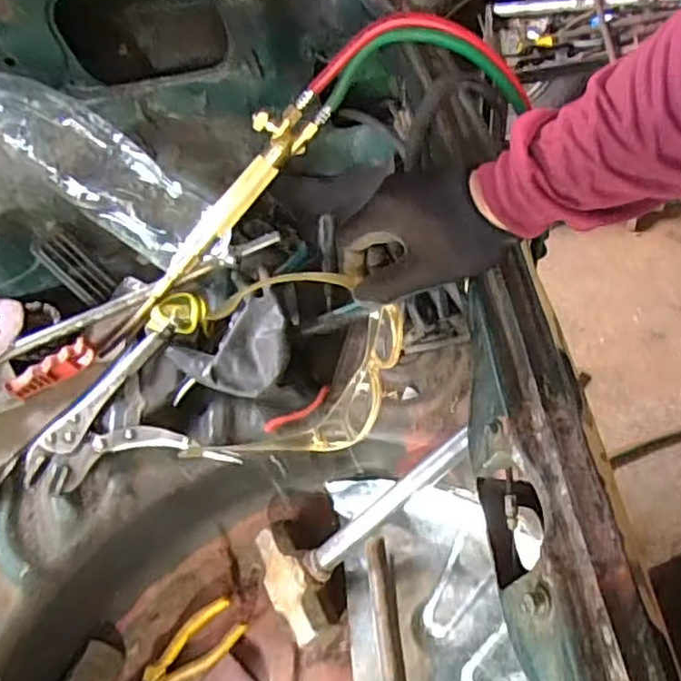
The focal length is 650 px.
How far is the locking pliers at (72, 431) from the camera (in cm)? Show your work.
Edge pixels: (47, 490), (235, 456)
True size parallel to the image plane ≈ 20.3 cm
Apparent size = √((235 − 47)² + (490 − 456)²) = 191 px
Distance = focal length × true size / apparent size = 650 × 20.3 / 191 = 69.1 cm
